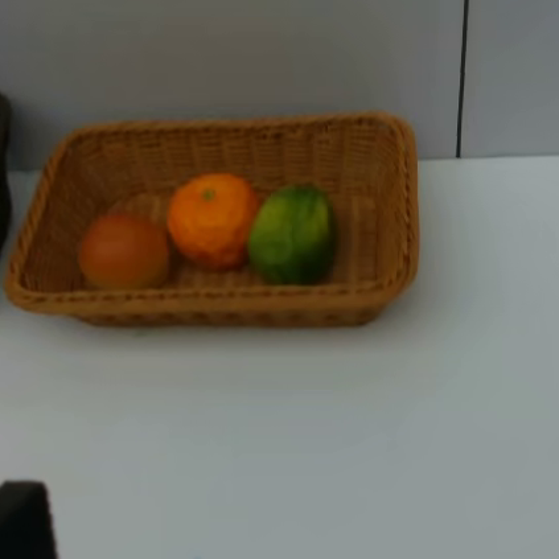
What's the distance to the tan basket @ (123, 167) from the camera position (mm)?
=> About 676 millimetres
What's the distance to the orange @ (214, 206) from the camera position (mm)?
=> About 592 millimetres
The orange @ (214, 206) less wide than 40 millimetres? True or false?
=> False
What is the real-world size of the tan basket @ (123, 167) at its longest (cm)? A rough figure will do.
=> About 29 centimetres
